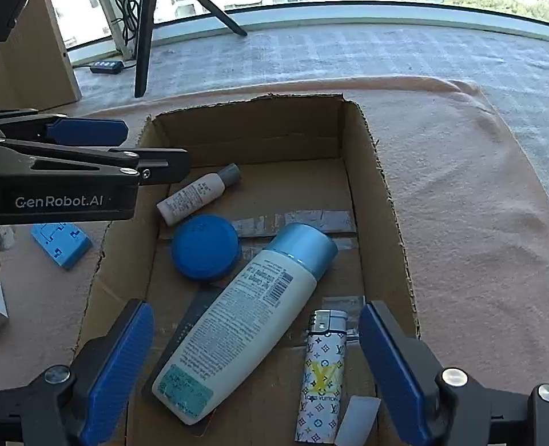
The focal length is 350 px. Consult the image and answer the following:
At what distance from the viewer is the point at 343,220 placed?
261mm

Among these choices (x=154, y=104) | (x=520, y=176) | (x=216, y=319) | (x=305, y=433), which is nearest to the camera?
(x=305, y=433)

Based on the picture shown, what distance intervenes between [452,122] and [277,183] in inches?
7.89

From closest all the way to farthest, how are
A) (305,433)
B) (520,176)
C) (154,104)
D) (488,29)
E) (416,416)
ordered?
1. (416,416)
2. (305,433)
3. (520,176)
4. (154,104)
5. (488,29)

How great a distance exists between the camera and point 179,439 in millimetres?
181

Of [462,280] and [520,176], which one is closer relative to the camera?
[462,280]

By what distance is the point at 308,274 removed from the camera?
8.24 inches

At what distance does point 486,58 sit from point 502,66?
2.8 cm

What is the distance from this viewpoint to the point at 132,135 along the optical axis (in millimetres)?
359

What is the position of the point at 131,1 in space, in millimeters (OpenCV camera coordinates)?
(-203, -320, 405)

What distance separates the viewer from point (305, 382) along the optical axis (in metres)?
0.185

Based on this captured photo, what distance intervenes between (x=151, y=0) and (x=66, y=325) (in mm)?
378

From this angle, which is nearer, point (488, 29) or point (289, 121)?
point (289, 121)

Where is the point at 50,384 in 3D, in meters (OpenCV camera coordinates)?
(-0.053, 0.039, 0.065)

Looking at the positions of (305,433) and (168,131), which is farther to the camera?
(168,131)

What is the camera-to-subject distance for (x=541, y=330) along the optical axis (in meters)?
0.195

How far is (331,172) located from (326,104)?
0.190 ft

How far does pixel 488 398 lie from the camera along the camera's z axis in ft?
0.211

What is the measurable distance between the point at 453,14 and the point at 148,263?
23.60 inches

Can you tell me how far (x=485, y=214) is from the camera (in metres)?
0.256

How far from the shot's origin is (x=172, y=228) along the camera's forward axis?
27.0 centimetres

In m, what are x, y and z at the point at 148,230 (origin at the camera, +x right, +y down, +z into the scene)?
(-0.094, 0.006, 0.255)

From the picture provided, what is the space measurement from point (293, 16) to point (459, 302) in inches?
18.55
